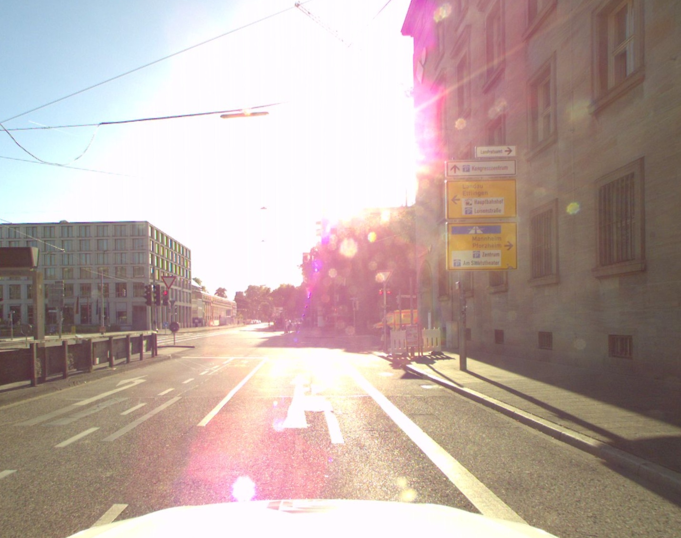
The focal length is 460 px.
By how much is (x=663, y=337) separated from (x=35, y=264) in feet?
45.8

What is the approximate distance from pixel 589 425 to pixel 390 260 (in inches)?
2127

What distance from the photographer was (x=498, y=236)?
1386 cm

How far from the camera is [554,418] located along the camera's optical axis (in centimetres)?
690

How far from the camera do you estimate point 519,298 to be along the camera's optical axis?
1648 cm

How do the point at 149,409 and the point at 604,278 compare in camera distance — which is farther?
the point at 604,278

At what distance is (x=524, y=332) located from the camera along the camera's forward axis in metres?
16.1

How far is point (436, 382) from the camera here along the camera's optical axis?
1196cm

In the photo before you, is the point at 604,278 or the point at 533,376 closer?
the point at 533,376

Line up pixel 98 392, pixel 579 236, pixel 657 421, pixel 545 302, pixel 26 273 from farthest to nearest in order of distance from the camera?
pixel 545 302 > pixel 579 236 > pixel 26 273 > pixel 98 392 > pixel 657 421

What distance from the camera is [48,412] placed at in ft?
23.3

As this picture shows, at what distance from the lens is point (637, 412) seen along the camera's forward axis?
7.12 m

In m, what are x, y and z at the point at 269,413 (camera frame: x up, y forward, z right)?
(-2.40, 7.47, -1.22)

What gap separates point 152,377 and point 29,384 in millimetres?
3037

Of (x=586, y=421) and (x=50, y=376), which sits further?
(x=50, y=376)

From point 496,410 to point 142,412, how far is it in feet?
19.9

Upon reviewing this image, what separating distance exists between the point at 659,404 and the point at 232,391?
7675 mm

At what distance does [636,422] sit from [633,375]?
500 cm

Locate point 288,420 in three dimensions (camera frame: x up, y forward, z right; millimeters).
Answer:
(-2303, 6831, -821)

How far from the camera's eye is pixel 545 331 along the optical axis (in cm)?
1505

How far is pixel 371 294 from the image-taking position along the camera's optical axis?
194 feet

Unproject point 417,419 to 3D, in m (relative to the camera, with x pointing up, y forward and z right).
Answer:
(-2.36, 7.22, 1.18)

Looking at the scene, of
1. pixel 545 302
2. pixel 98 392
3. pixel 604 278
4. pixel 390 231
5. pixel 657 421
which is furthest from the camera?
pixel 390 231
